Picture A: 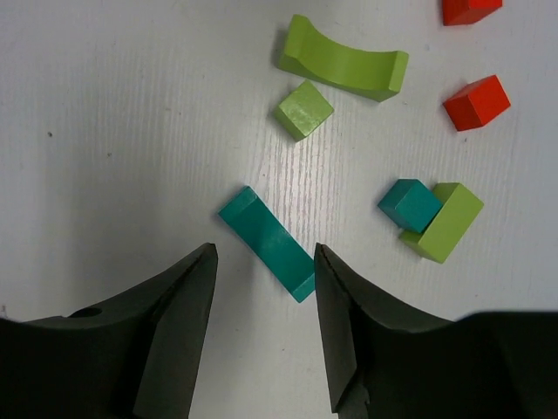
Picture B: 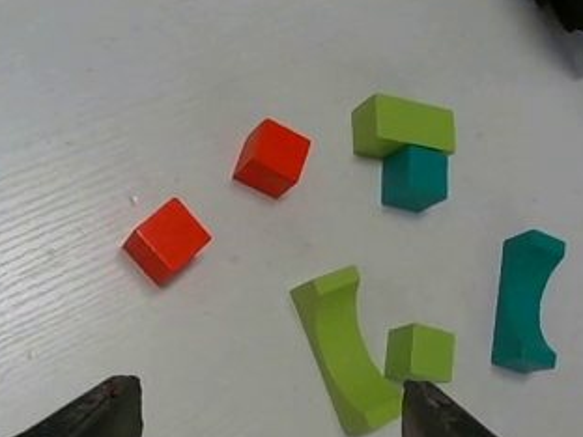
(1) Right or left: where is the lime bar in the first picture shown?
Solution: right
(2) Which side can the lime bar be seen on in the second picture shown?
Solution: right
